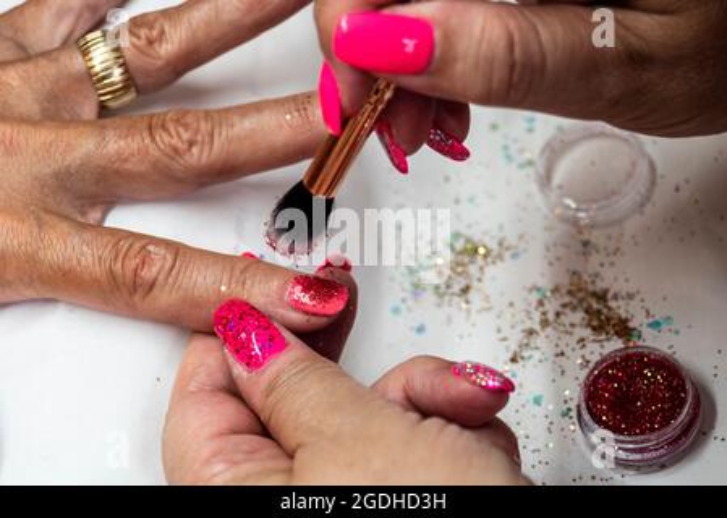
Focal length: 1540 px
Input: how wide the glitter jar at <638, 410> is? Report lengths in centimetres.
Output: roughly 2.9 centimetres
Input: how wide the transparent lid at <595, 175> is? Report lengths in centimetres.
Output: roughly 3.0 centimetres
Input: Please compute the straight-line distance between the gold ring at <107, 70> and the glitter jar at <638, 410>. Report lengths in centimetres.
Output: roughly 15.5 centimetres
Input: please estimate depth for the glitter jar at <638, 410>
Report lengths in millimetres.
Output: roughly 350 millimetres
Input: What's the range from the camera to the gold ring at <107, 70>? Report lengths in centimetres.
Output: roughly 38.6 centimetres
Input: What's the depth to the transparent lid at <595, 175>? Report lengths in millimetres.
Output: roughly 395 millimetres
